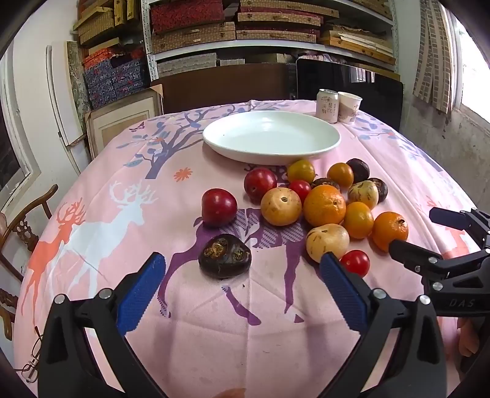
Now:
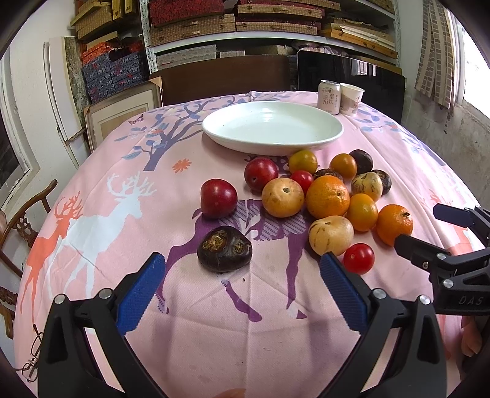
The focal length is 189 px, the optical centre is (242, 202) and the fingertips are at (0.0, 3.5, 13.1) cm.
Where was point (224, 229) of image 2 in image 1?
[225, 237]
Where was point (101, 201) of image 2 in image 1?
[103, 208]
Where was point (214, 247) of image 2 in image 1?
[215, 254]
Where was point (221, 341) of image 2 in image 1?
[221, 343]
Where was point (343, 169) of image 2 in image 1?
[340, 178]
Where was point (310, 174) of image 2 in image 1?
[308, 183]
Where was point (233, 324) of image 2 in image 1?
[233, 328]
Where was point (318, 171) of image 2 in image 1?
[315, 181]
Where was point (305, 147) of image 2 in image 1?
[303, 156]
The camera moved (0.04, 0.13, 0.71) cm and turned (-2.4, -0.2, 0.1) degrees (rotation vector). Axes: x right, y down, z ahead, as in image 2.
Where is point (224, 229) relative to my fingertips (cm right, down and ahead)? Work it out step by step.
Match in image 1: (225, 237)
Lens distortion: small
With the camera's turn undone = (225, 237) rotated by (2.4, 0.2, -0.1) degrees = (226, 229)
Shift in x = 226 - 224 = 2 px, too small to triangulate
Depth ≈ 16.7 cm
Right of the camera = (x - centre x) * depth / focal length = (224 - 242) * 16.7 / 189 = -1.6 cm
Down from the camera = (y - centre y) * depth / focal length = (229 - 202) * 16.7 / 189 = 2.4 cm
From the fingertips = (right, down, depth) - fingertips = (-1.6, 2.4, 16.7) - (0.0, 3.5, 13.1) = (-1.6, -1.1, 3.6) cm
Is that point where the fingertips would close? no
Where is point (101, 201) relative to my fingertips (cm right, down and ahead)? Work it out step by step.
Match in image 1: (103, 208)
Lens distortion: too large to triangulate
Depth ≈ 22.4 cm
Right of the camera ≈ -21.0 cm
Down from the camera ≈ 0.0 cm
From the fingertips = (right, down, depth) - fingertips = (-21.0, 0.0, 22.4) - (0.0, 3.5, 13.1) = (-21.0, -3.5, 9.3) cm
Is that point where the fingertips would close? no
